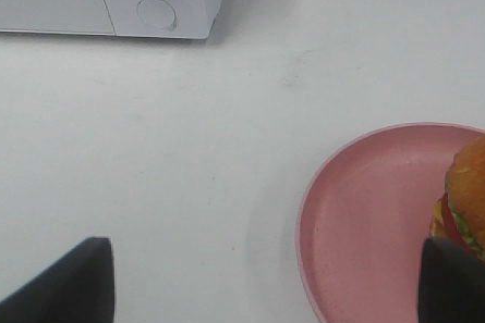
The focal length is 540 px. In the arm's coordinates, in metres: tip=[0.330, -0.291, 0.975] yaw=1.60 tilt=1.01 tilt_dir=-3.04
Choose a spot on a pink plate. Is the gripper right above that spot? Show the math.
Pink plate: pixel (366, 220)
Spot straight below the gripper: below the image
Error right in the image ~ 0.051 m
Error up in the image ~ 0.142 m
Image right, in the arm's axes = (cos(yaw), sin(yaw)) = (cos(1.60), sin(1.60)) = (-0.029, 1.000)
Image up, in the arm's axes = (-sin(yaw), cos(yaw)) = (-1.000, -0.029)
Move = error right * image right + error up * image up = 0.051 * (-0.029, 1.000) + 0.142 * (-1.000, -0.029) = (-0.143, 0.047) m
Target = tip + move = (0.330, -0.291) + (-0.143, 0.047) = (0.187, -0.244) m
Distance to move = sqrt((-0.143)**2 + 0.047**2) = 0.151 m
Lined up (within 0.02 m)? 0.151 >= 0.02, so no
